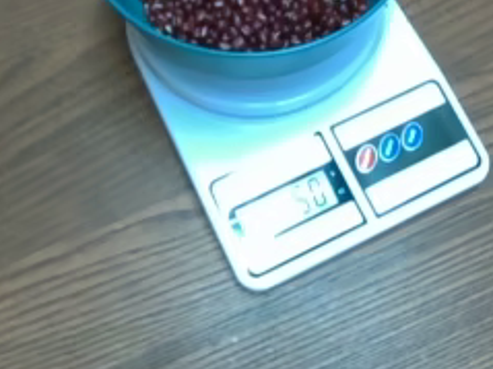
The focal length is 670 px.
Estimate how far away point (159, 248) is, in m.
0.366
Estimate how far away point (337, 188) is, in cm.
36.0
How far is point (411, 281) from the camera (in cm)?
35.9
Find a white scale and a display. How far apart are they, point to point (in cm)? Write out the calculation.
White scale: at (326, 151), depth ≈ 36.5 cm
Display: at (304, 198), depth ≈ 35.7 cm
Offset across the image ≈ 2.8 cm
Depth offset = 36.5 - 35.7 = 0.8 cm
Total distance = √(offset across the image² + depth offset²) = √(2.8² + 0.8²) = 2.9 cm
